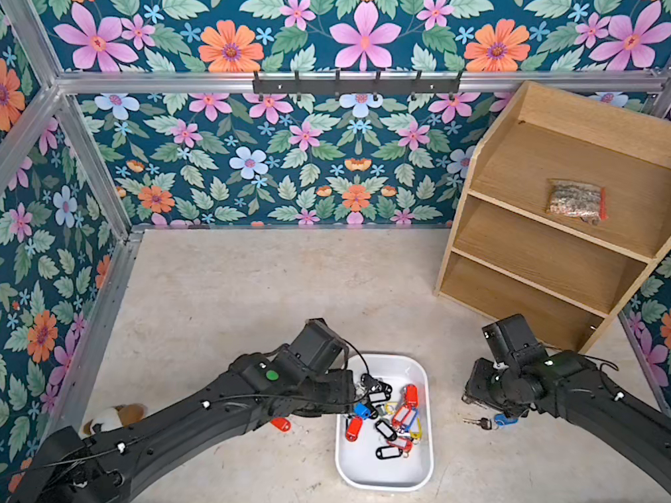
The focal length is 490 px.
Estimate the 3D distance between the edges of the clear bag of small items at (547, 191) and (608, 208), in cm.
9.7
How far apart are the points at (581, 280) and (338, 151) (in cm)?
57.2
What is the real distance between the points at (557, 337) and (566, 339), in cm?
2.3
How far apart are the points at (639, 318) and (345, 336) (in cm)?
65.4
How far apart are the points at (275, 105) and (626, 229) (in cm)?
69.3
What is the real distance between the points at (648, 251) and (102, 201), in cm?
113.5
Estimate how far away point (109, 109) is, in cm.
100.7
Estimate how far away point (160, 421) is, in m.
0.494
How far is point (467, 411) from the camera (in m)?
0.928
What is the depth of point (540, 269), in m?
0.926
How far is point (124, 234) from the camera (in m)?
1.250
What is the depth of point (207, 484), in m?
0.847
